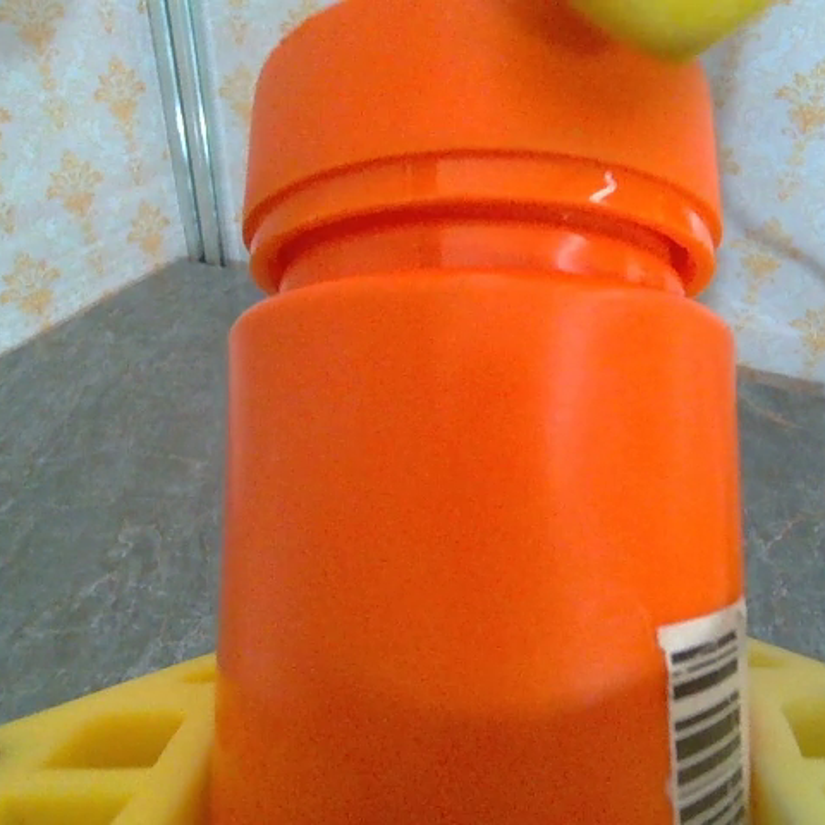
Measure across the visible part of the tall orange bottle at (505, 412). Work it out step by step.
Physical size: about 4.5 cm
Edge pixels: (231, 412), (734, 412)
Size in pixels = 734 - 231 = 503 px
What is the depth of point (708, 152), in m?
0.064
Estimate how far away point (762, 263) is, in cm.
59.6
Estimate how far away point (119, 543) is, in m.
0.375
